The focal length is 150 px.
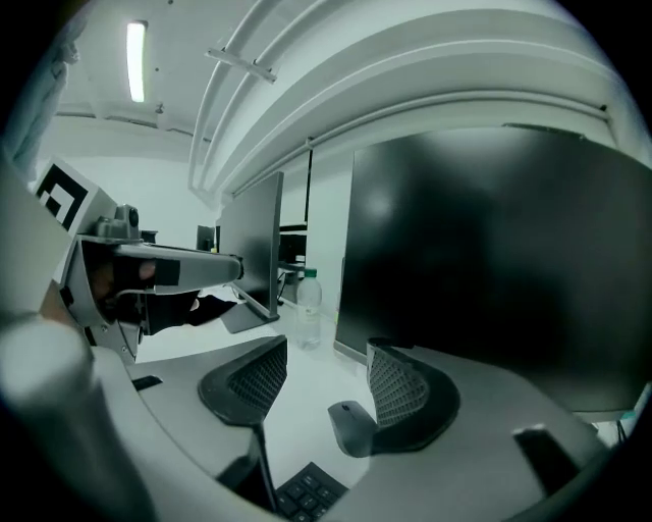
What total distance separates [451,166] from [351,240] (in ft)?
0.488

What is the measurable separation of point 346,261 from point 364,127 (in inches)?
33.33

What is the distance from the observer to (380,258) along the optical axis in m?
0.180

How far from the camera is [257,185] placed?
13.75 inches

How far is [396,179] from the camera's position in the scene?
0.534 ft

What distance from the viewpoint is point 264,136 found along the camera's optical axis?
3.263 ft

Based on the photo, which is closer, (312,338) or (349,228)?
(349,228)

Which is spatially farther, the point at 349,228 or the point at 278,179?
the point at 278,179

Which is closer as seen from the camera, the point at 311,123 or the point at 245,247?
the point at 245,247

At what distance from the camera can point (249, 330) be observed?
1.409 feet

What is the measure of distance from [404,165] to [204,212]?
116.74 inches

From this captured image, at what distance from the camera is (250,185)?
60.47 inches

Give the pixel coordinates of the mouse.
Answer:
(351, 425)

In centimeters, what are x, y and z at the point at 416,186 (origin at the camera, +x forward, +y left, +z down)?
(14.8, -9.9, -8.6)

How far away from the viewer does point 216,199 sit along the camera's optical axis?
2009 millimetres

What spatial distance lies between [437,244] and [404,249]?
35 millimetres

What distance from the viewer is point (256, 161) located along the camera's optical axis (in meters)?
1.133

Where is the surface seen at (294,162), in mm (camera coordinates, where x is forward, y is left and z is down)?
(1024, 244, -748)
